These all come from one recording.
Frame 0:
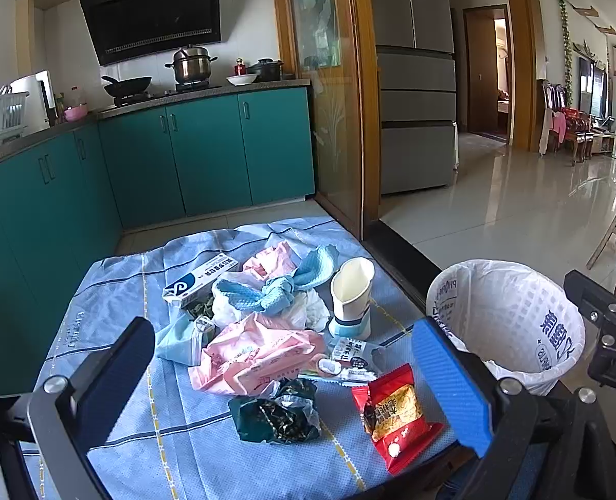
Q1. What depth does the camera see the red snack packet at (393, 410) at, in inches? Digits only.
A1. 9.8

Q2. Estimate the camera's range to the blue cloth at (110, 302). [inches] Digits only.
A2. 17.6

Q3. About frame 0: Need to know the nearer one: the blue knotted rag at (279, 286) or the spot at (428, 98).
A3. blue knotted rag at (279, 286)

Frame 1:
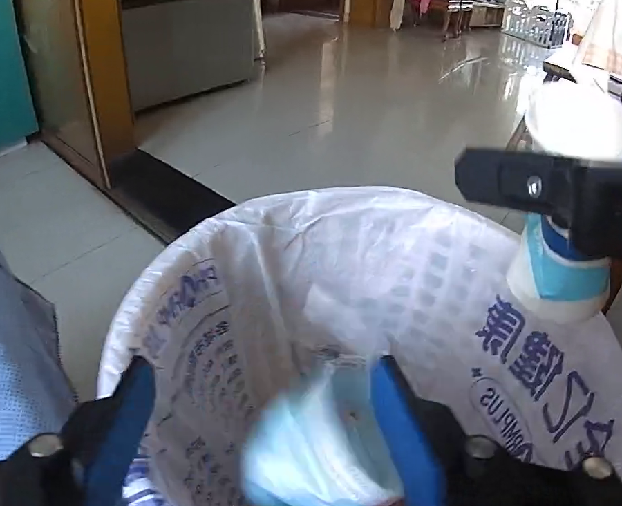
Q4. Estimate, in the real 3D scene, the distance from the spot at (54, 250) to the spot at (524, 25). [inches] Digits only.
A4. 227.4

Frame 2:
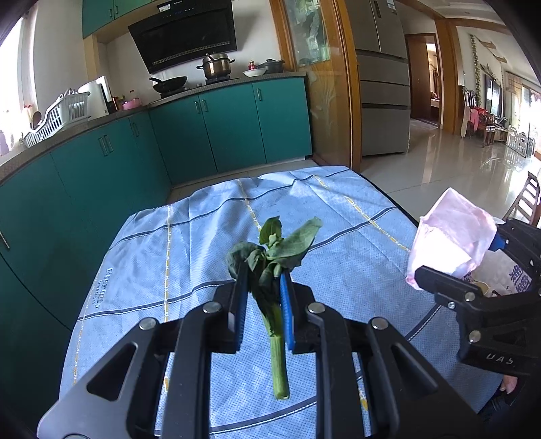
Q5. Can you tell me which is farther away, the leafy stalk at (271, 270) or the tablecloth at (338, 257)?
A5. tablecloth

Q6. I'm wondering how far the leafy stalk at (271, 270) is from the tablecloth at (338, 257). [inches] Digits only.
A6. 6.4

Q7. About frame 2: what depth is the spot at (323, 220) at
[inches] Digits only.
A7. 12.1

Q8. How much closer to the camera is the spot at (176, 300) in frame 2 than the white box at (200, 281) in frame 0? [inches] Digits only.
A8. 9.0

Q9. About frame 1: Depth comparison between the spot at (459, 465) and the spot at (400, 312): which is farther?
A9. spot at (400, 312)

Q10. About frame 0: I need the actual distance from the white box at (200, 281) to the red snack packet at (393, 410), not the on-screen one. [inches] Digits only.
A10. 12.9

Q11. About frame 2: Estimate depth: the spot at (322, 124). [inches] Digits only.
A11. 55.3

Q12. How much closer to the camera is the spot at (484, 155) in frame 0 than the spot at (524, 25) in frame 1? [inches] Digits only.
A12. 55.4

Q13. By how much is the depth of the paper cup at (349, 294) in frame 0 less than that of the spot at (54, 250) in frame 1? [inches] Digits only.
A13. 24.1

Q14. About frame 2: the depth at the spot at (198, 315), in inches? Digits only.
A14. 2.7

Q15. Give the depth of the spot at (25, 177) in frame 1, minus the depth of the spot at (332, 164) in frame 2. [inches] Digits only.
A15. -9.3

